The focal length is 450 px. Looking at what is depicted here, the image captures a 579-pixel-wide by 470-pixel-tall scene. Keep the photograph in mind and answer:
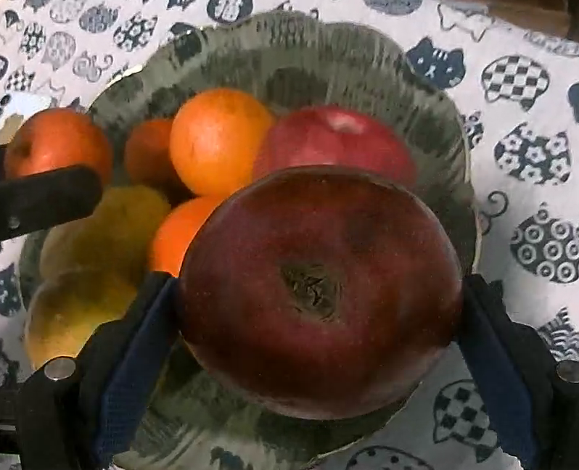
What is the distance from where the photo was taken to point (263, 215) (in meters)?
0.096

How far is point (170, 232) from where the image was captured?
0.630 ft

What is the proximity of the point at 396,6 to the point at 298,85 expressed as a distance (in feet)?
0.276

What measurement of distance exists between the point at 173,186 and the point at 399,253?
174mm

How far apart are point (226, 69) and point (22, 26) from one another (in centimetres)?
26.5

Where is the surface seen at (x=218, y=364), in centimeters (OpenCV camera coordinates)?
(-1.6, 3.0, 10.0)

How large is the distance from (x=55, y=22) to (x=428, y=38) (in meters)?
0.339

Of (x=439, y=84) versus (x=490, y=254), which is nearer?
(x=490, y=254)

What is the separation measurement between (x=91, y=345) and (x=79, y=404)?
1.6cm

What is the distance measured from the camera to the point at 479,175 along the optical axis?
0.211m

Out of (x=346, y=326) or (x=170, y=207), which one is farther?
(x=170, y=207)

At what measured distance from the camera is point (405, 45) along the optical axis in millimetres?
254

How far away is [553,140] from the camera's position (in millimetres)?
202

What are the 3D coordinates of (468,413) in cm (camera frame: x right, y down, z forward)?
(7.7, 8.2, 17.7)

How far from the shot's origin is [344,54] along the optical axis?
0.839ft

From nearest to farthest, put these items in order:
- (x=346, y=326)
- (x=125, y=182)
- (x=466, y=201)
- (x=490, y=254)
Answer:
(x=346, y=326) → (x=466, y=201) → (x=490, y=254) → (x=125, y=182)

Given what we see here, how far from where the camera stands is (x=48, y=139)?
143 millimetres

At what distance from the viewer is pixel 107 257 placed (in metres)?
0.200

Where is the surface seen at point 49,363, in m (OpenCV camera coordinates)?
(-0.047, 0.027, 0.078)

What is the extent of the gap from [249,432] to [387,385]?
142 mm

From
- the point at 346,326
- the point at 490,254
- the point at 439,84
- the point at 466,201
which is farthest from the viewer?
the point at 439,84

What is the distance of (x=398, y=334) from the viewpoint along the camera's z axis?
89 mm

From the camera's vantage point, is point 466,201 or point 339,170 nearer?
point 339,170
